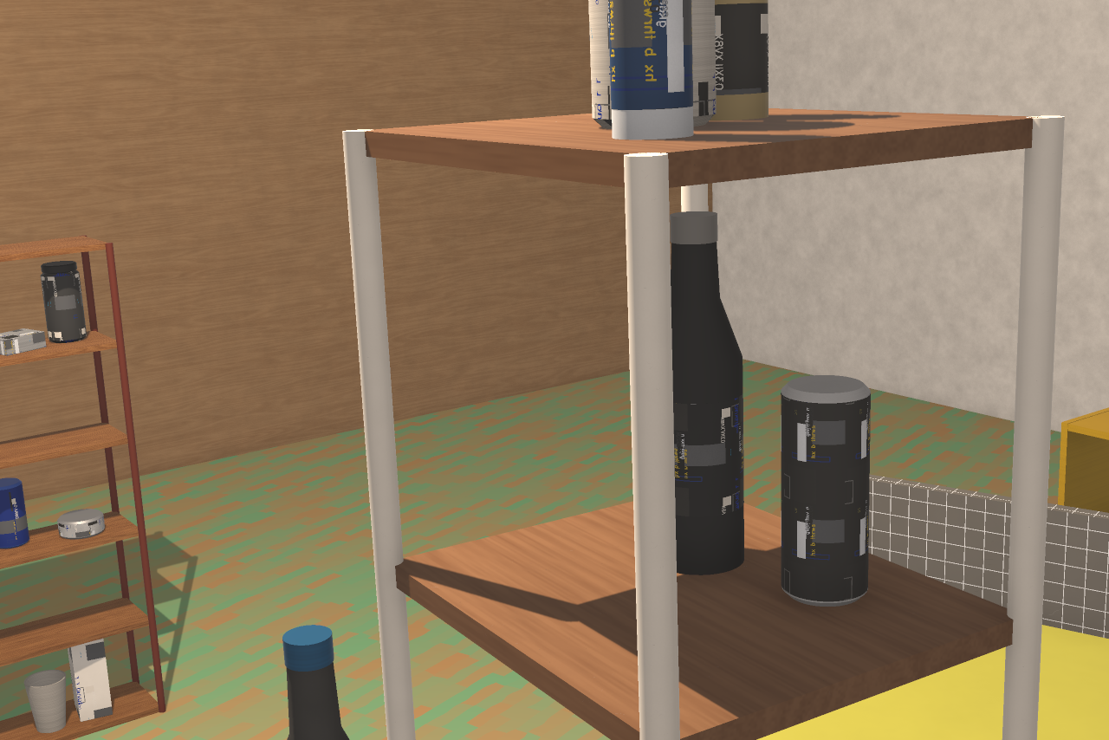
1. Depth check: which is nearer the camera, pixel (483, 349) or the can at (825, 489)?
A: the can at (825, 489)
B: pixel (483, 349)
A: the can at (825, 489)
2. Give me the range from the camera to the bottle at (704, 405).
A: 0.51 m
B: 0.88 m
B: 0.88 m
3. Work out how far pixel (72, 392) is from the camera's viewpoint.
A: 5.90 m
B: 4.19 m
B: 4.19 m
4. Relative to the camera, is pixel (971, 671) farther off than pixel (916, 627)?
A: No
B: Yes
B: Yes
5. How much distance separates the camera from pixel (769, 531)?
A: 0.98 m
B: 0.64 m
A: 0.98 m
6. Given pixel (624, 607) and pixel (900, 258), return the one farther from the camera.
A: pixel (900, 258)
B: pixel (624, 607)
A: pixel (900, 258)
